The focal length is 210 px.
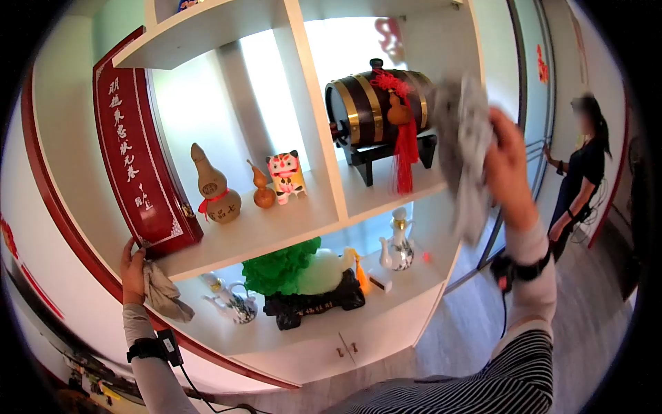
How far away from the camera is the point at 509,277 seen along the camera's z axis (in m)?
0.21

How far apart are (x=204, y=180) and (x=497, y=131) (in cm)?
46.6

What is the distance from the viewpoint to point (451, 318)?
1244mm

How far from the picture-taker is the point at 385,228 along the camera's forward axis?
762 mm

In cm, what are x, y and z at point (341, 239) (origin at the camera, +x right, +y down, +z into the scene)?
(5.9, 10.2, 72.4)

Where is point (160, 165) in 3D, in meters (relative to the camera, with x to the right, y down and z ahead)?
(-0.308, -0.082, 0.306)

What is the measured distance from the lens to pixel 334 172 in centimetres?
30.1

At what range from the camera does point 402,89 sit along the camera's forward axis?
29.8 cm

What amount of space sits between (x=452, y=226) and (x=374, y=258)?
56.9 cm

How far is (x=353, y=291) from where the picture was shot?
60.0 cm

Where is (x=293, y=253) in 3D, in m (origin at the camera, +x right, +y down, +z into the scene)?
(-0.072, 0.102, 0.487)

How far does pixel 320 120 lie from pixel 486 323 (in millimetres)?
1741

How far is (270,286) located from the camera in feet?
1.58

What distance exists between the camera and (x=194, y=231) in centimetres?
37.7

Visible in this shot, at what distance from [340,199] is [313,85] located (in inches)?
6.89

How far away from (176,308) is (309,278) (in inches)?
12.86

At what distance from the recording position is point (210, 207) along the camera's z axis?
0.39 metres
